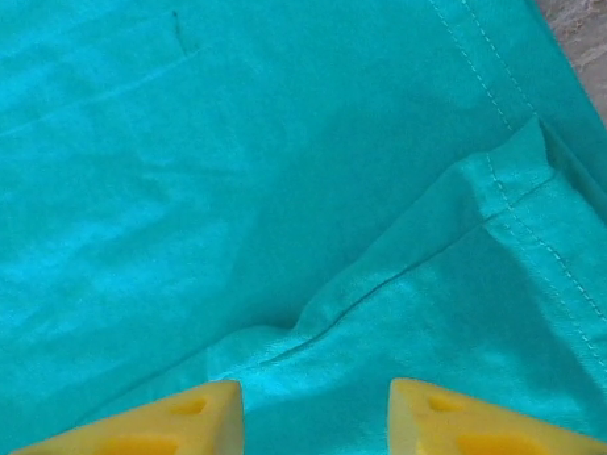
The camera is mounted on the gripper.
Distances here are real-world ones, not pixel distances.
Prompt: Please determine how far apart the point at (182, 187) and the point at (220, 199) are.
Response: 1.5 cm.

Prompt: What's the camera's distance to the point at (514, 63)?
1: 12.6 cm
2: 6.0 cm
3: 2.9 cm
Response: 1

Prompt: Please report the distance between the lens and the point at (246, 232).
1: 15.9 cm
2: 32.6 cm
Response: 1

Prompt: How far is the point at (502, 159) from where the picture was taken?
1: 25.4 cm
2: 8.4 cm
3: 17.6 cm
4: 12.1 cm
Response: 4

